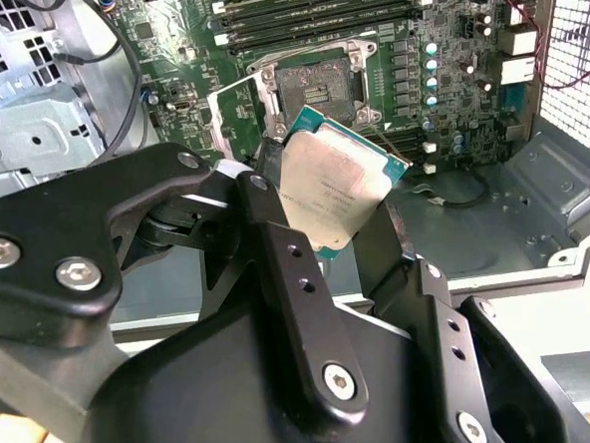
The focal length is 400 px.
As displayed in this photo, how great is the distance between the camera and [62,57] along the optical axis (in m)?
0.32

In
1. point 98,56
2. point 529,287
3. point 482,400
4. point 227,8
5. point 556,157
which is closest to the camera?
point 482,400

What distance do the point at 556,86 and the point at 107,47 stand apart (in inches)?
13.33

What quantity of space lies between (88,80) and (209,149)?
11.7 centimetres

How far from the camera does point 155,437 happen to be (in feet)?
0.16

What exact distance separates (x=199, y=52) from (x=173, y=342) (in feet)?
0.96

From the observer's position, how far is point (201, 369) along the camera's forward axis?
6.0 centimetres

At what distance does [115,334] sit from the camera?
0.879 ft

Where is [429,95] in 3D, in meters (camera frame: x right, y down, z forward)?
(0.109, -0.103, 0.319)

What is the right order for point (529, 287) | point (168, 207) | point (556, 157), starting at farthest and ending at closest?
point (556, 157), point (529, 287), point (168, 207)

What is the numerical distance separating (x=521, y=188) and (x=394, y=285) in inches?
8.28

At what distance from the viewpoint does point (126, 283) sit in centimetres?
31.4

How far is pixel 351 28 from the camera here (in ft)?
0.96

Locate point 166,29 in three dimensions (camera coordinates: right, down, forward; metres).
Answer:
(-0.098, -0.147, 0.299)

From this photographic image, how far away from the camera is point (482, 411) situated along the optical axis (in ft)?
0.24

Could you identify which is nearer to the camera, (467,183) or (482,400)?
(482,400)

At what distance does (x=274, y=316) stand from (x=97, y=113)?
0.35 m

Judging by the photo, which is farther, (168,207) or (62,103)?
(62,103)

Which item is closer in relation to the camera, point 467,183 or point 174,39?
point 174,39

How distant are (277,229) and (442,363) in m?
0.04

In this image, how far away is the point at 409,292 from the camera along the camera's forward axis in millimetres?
113

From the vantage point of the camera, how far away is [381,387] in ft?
0.24

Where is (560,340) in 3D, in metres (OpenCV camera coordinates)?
(0.182, 0.082, 0.268)
